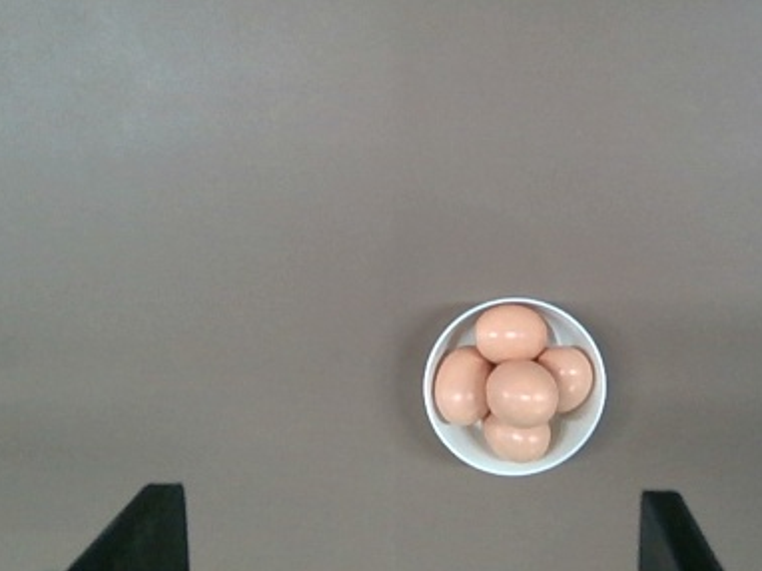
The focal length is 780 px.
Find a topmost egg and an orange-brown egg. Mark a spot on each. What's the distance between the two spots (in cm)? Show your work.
Topmost egg: at (509, 332), depth ~ 50.0 cm
Orange-brown egg: at (567, 362), depth ~ 50.8 cm
Difference across the image ~ 4.4 cm
Depth difference = 50.8 - 50.0 = 0.8 cm
Straight-line distance = sqrt(difference across the image**2 + depth difference**2) = sqrt(4.4**2 + 0.8**2) = 4.5 cm
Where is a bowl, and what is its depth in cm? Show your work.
Location: (571, 430)
Opposite edges: (423, 387), (605, 387)
Apparent size = 605 - 423 = 182 px
Real size ~ 12.1 cm
Depth = focal length * real size / apparent size = 780 * 12.1 / 182 = 51.9 cm
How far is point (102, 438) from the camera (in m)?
0.554
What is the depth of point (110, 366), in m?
0.551
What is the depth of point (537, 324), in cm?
51.0
